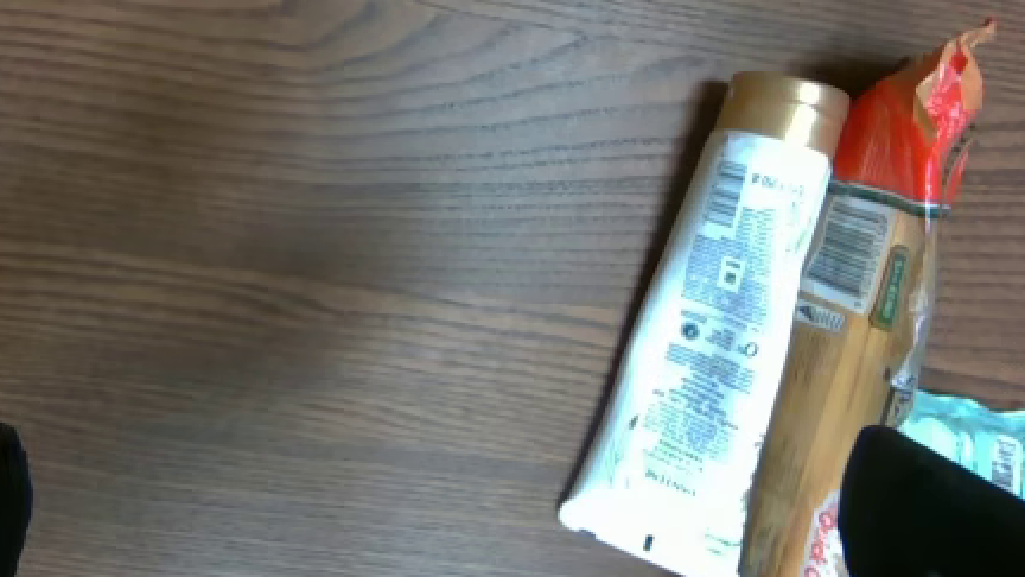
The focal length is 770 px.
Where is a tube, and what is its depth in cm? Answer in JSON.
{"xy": [653, 502], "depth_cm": 33.0}
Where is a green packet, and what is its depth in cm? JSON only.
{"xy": [985, 440], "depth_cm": 34.4}
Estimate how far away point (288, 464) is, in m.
0.340
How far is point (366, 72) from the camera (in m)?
0.332
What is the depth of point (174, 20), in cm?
32.4
